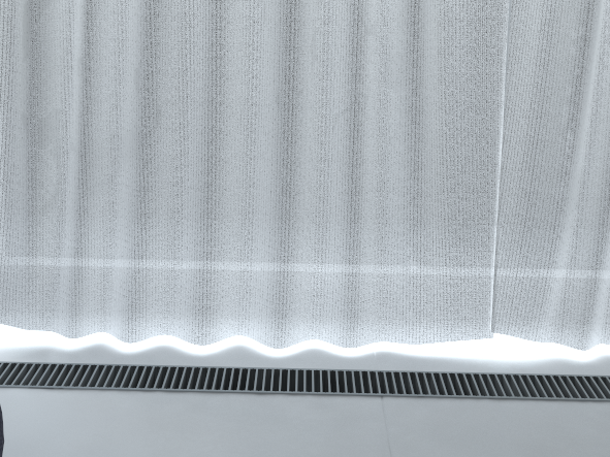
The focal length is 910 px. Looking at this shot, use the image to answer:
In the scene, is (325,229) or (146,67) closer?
(146,67)

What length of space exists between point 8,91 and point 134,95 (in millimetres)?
272

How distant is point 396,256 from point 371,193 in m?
0.15

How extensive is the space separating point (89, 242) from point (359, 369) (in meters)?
0.64

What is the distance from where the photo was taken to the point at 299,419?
1752mm

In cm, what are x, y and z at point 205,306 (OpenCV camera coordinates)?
(-21, 17, 199)

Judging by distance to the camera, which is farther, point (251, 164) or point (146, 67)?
point (251, 164)

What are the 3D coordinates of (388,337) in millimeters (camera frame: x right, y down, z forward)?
(185, 240, 2058)

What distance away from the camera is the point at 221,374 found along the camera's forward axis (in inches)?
76.7

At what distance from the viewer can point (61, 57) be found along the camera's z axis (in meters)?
1.88

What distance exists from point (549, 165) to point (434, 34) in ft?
1.22

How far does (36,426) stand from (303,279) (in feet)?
2.04

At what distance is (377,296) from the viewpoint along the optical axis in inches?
80.0

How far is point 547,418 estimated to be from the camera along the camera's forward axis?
5.83 feet

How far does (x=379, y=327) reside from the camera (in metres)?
2.05

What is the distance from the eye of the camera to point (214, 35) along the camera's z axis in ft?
6.01

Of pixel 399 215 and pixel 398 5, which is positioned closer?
pixel 398 5

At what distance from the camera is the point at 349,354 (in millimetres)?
2029

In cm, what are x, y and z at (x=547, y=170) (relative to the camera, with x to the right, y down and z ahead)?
(51, -12, 192)

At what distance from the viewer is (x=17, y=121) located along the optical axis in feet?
6.26

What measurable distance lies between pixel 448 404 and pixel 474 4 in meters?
0.80
